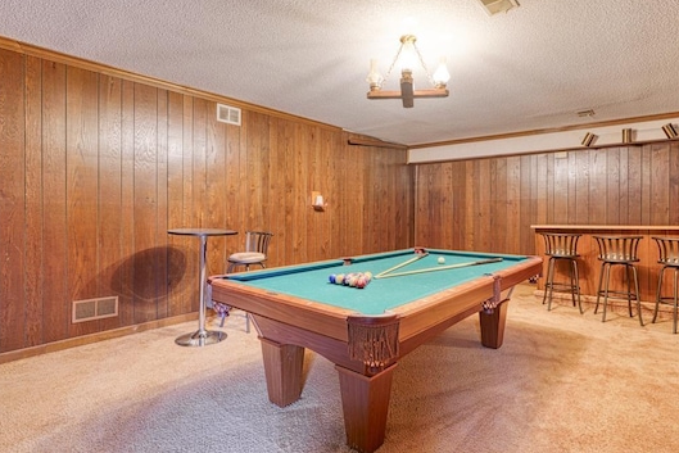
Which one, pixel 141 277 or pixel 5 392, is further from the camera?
pixel 141 277

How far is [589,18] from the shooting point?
6.87 ft

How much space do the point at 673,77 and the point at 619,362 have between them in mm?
2471

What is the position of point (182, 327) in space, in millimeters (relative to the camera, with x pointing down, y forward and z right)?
(920, 3501, -1416)

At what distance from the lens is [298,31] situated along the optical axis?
2393mm

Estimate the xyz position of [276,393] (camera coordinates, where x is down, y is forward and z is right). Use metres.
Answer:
(0.88, 2.01, -0.33)

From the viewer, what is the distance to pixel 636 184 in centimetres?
436

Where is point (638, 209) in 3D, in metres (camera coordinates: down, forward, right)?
(-0.21, 4.36, 3.74)

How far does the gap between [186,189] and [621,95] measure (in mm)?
4397

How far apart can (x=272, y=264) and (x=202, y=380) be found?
2.13 m

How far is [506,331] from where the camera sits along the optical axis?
318 centimetres

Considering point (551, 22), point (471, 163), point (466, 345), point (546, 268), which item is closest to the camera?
point (551, 22)

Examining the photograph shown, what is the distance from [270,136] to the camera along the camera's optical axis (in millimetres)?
4309

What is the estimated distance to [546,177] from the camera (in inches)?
198

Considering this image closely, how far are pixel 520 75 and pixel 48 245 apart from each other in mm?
3991

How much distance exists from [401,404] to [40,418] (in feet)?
5.97

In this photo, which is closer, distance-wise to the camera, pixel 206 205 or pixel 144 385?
pixel 144 385

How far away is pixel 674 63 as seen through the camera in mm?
2672

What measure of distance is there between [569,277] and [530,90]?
2.29m

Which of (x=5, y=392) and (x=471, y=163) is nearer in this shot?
(x=5, y=392)

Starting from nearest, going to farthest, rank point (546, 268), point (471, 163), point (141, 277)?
point (141, 277)
point (546, 268)
point (471, 163)

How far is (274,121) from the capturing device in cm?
434

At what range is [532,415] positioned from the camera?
6.09 ft
